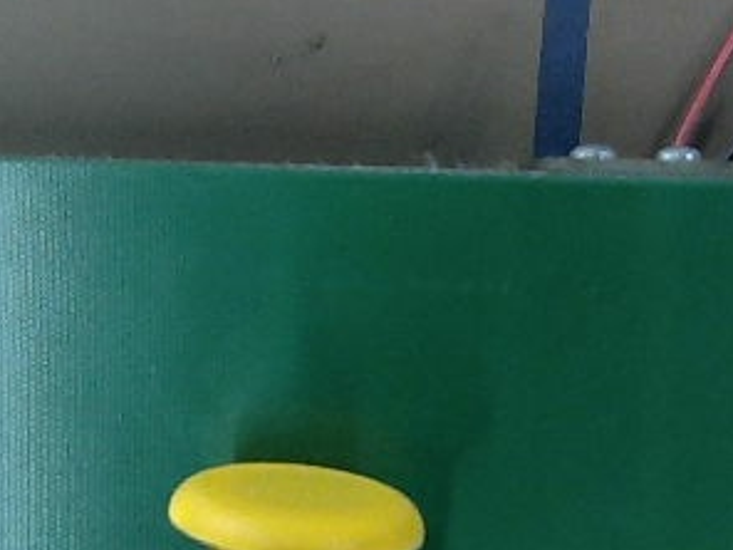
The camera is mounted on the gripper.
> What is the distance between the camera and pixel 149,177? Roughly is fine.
approx. 19 cm
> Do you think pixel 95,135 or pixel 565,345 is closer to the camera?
pixel 565,345
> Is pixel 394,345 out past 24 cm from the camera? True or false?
false
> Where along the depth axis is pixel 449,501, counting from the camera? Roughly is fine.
approx. 19 cm
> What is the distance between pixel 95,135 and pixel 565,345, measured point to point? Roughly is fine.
approx. 12 cm
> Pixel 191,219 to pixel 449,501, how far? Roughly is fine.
approx. 6 cm
